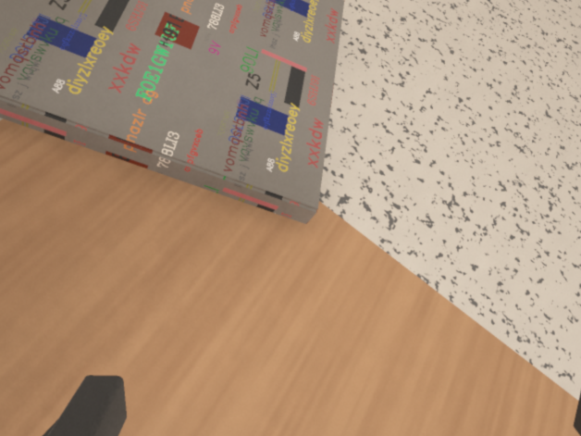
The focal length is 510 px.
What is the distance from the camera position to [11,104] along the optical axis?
0.156m

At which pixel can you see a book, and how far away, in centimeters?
(179, 84), 18.4 centimeters

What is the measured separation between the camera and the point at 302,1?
0.781 ft

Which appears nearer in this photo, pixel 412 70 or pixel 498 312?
pixel 498 312

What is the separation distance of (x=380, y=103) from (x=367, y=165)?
41 millimetres

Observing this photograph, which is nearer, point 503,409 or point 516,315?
point 503,409

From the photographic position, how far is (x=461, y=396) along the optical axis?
17.9 centimetres

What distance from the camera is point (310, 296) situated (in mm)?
175

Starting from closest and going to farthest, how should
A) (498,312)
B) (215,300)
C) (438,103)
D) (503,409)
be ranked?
1. (215,300)
2. (503,409)
3. (498,312)
4. (438,103)

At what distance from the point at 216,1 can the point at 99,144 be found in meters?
0.088

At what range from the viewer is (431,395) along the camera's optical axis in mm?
174

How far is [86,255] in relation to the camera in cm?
15.2

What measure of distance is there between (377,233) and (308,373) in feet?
0.213

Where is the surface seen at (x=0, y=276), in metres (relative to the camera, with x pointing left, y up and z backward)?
(0.079, -0.016, -0.140)

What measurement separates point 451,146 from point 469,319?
0.289 feet

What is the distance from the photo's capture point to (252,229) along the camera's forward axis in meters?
0.179

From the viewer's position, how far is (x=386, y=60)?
0.259 meters

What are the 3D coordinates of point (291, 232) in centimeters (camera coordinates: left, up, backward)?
(0.0, -0.5, -18.4)
